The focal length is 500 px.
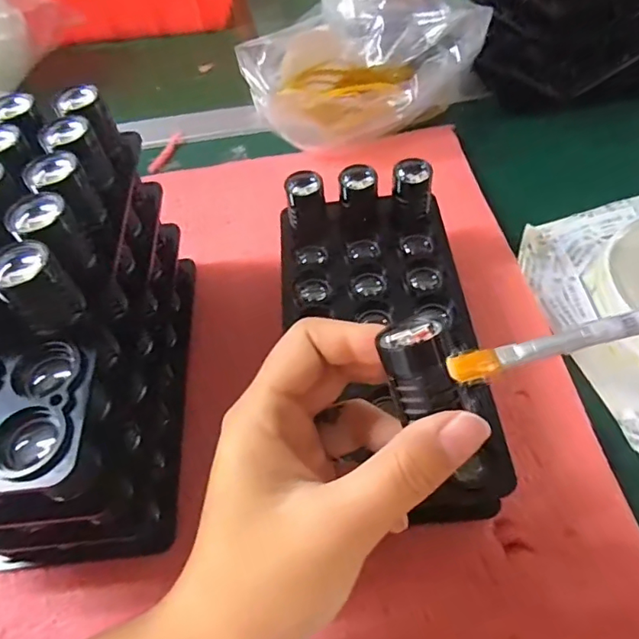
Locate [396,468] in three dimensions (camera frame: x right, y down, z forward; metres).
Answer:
(0.022, 0.043, 0.146)

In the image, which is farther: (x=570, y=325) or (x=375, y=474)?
(x=570, y=325)

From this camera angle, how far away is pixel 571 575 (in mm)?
225

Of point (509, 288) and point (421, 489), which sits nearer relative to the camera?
point (421, 489)

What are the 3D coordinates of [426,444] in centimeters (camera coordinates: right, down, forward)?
(3.1, 3.7, 14.7)

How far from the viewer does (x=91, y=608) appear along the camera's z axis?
0.764ft

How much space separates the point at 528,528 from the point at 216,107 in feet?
1.459

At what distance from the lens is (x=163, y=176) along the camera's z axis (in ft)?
1.412

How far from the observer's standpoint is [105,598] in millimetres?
233

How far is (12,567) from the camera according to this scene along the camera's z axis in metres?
0.249

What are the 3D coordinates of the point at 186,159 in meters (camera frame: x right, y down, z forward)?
(-0.118, -0.142, 0.451)

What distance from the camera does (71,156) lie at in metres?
0.215

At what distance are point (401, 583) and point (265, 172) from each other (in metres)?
0.318

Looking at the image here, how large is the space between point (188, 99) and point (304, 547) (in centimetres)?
47.4

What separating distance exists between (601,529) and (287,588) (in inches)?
6.66

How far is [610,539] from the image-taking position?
0.762ft

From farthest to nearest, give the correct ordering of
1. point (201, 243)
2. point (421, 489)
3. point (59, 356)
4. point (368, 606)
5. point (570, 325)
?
point (201, 243)
point (570, 325)
point (368, 606)
point (59, 356)
point (421, 489)

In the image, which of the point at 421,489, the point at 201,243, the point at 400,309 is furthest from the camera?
the point at 201,243

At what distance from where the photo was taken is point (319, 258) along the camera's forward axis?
30.5cm

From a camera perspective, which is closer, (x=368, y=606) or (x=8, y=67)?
(x=368, y=606)

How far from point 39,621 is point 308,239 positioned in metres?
0.241

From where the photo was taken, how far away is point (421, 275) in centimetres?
29.2

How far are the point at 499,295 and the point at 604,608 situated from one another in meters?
0.179
